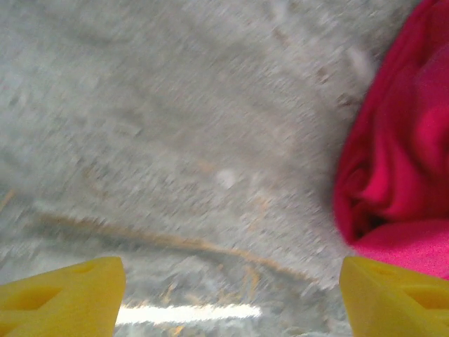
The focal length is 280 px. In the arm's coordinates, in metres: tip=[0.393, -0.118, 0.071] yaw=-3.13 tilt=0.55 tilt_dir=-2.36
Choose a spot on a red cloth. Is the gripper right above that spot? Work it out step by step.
Red cloth: pixel (391, 191)
Where the gripper would land: (190, 230)
Offset right in the picture ≈ 0.099 m
Offset up in the picture ≈ 0.020 m
Picture right, in the arm's axes = (cos(yaw), sin(yaw)) = (cos(-3.13), sin(-3.13)) = (-1.000, -0.012)
Picture up, in the arm's axes = (-sin(yaw), cos(yaw)) = (0.012, -1.000)
Move = offset right · picture right + offset up · picture up = 0.099 · (-1.000, -0.012) + 0.020 · (0.012, -1.000) = (-0.099, -0.021) m
Goal = tip + move = (0.393, -0.118) + (-0.099, -0.021) = (0.294, -0.139) m
Length of the move = √((-0.099)² + (-0.021)²) = 0.101 m
Lined up (within 0.02 m)? 0.101 ≥ 0.02, so no
